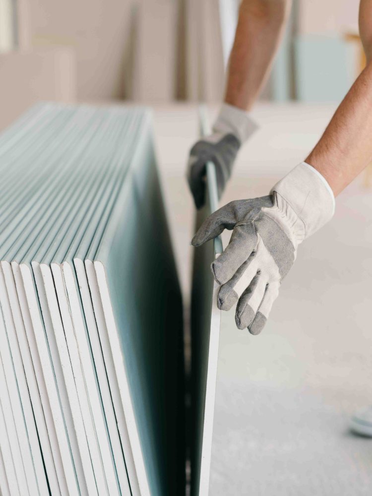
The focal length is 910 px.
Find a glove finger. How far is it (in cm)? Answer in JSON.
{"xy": [235, 252], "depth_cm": 121.8}
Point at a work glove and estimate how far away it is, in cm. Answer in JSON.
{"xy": [264, 242], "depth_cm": 126.1}
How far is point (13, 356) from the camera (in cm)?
124.6
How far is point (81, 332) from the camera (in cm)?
121.9
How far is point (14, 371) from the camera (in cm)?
125.3
